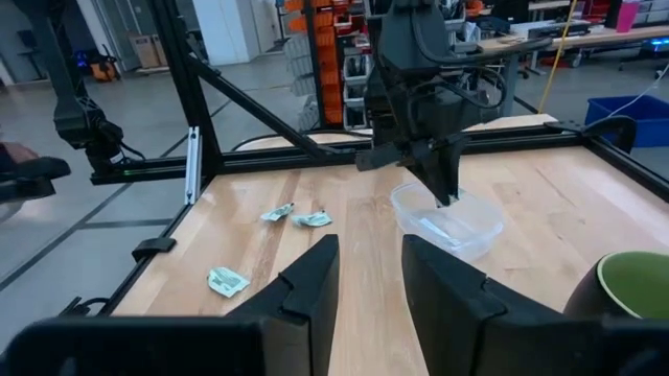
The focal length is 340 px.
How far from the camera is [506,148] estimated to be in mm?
641

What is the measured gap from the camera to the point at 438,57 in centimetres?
30.2

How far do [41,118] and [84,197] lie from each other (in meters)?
2.35

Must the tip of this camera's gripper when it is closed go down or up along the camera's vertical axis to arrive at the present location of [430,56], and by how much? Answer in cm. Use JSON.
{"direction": "up", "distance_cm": 13.6}

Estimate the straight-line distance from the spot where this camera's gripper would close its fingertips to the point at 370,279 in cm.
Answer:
30.8

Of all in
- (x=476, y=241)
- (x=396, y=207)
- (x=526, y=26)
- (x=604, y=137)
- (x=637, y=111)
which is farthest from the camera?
(x=637, y=111)

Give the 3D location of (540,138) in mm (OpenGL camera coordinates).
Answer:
(388, 96, -638)

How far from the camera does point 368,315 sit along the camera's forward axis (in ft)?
1.18

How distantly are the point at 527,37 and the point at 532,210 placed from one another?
2.04 metres

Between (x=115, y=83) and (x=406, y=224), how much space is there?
6.33 metres

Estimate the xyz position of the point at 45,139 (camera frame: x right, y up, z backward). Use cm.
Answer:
(-290.0, 49.3, -333.4)

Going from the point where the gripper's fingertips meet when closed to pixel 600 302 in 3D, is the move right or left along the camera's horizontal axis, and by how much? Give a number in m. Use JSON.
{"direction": "right", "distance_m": 0.169}

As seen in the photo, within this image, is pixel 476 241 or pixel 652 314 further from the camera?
pixel 476 241

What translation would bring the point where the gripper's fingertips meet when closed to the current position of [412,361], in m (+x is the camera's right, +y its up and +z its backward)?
(0.059, -0.141, -0.200)

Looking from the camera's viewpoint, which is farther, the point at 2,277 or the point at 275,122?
the point at 2,277

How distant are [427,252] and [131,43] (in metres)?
6.12

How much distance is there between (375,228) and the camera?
0.49 metres

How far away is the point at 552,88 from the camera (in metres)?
3.27

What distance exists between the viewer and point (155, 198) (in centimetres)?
236.2

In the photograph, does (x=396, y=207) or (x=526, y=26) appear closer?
(x=396, y=207)

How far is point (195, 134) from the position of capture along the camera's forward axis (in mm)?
637

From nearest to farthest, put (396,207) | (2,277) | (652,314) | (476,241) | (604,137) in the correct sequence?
(652,314), (476,241), (396,207), (604,137), (2,277)

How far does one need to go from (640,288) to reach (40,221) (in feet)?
9.90

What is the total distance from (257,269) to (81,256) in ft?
6.50

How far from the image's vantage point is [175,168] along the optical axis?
698 mm

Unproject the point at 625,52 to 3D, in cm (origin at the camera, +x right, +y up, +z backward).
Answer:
(334.4, 157.7, -387.8)

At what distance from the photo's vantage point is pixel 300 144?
25.99 inches
